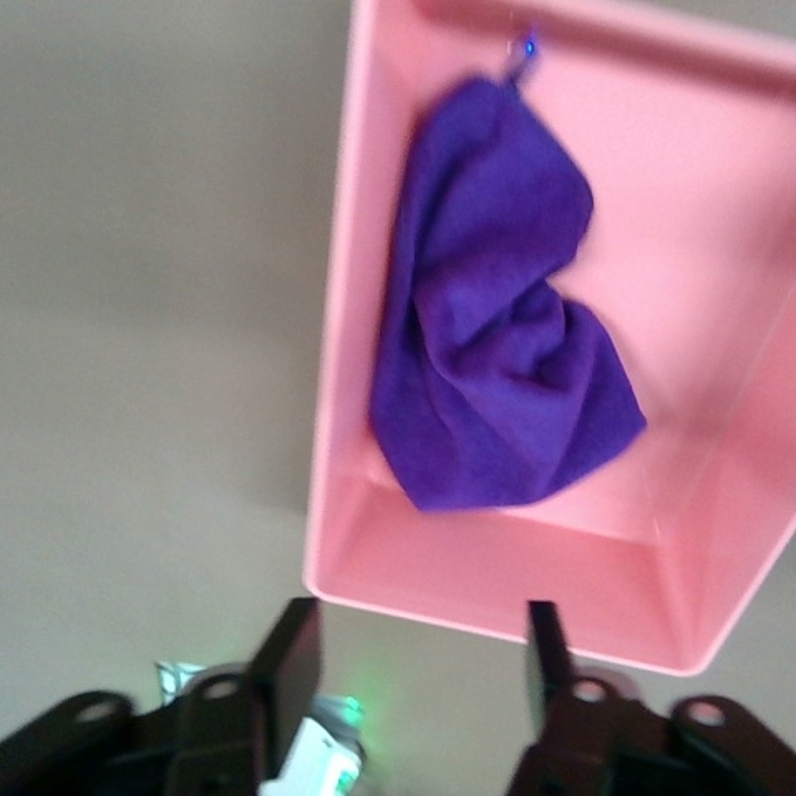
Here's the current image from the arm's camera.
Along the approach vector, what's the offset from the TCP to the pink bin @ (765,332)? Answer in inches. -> Something like 8.5 inches.
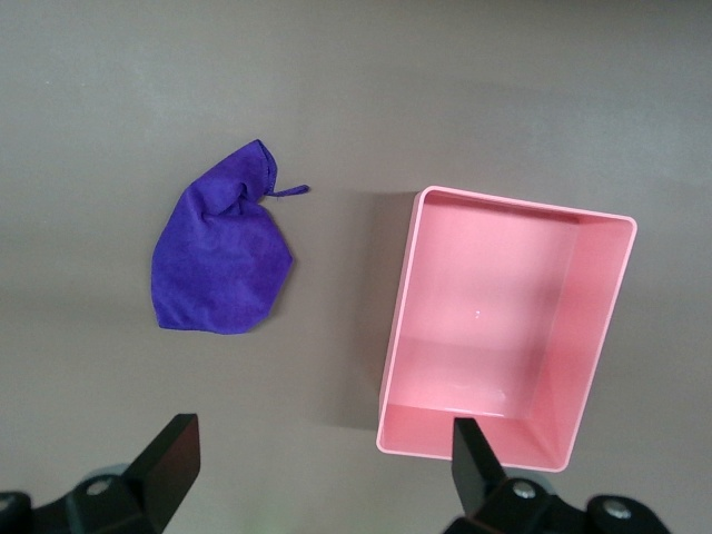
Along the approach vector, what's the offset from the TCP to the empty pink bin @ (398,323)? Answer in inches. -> Something like 12.7 inches.
